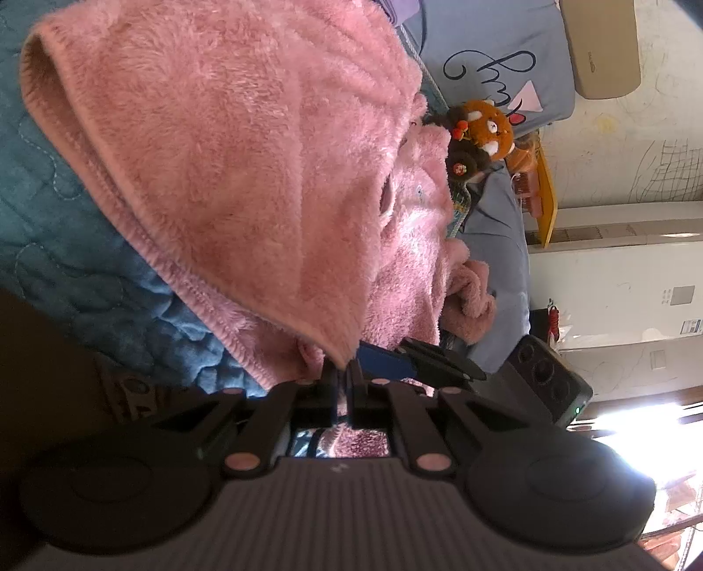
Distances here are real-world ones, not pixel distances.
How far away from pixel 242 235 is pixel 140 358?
73mm

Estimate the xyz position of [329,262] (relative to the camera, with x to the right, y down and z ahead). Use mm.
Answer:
(-5, -15, 179)

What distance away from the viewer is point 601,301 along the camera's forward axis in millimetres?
876

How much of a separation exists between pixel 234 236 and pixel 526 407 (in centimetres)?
23.7

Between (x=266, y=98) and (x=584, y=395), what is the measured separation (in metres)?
0.304

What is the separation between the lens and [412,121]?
437 millimetres

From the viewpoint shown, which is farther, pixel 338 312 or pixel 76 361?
pixel 338 312

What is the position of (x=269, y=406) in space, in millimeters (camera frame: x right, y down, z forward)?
(-19, 33, 85)

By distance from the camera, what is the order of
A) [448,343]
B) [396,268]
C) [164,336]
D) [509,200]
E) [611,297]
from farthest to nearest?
[611,297], [509,200], [448,343], [396,268], [164,336]

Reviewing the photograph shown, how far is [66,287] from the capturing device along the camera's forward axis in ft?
0.321

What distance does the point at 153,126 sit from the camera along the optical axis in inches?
3.81

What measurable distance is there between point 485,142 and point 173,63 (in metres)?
0.679

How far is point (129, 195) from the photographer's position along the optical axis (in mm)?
97

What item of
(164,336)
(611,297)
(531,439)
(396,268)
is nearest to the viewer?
(531,439)

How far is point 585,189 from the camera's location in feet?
3.188

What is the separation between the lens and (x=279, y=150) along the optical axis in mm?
153

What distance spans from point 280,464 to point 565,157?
4.243 feet

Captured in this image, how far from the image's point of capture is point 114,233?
113mm

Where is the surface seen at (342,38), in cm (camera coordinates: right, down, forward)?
(0.3, -23.8, 24.4)

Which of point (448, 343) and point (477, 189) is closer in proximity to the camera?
point (448, 343)

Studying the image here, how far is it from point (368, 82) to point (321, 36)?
0.086 metres

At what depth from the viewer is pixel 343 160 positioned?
9.28 inches

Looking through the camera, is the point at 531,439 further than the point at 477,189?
No
